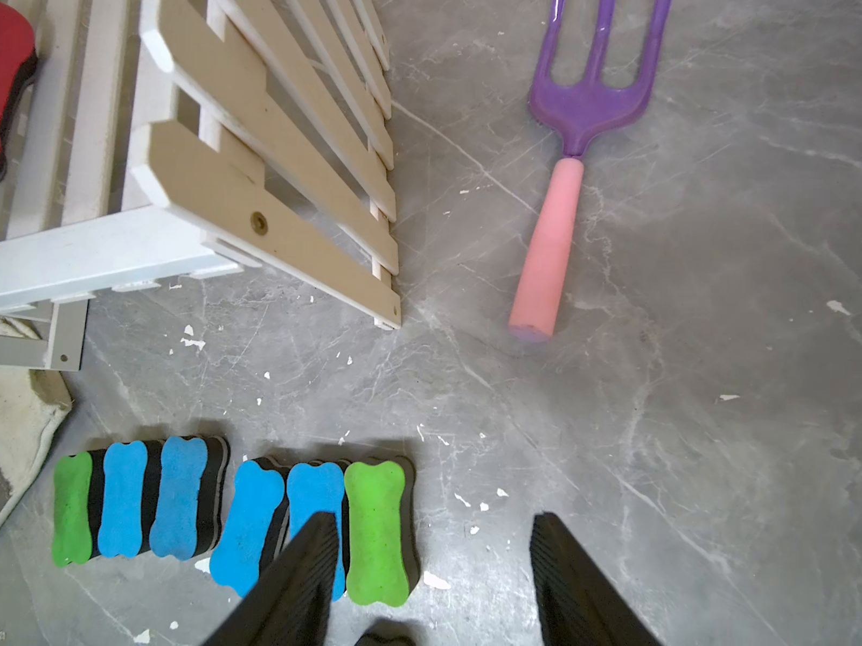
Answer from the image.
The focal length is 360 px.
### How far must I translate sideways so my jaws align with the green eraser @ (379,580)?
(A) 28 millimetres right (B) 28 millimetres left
(B)

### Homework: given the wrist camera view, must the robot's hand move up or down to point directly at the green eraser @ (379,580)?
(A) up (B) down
(B)

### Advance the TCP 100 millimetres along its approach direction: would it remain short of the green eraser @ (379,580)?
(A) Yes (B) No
(B)

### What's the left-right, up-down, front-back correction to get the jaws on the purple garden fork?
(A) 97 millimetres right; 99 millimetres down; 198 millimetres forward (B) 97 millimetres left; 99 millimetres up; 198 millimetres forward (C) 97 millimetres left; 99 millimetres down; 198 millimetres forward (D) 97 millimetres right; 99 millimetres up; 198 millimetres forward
(D)

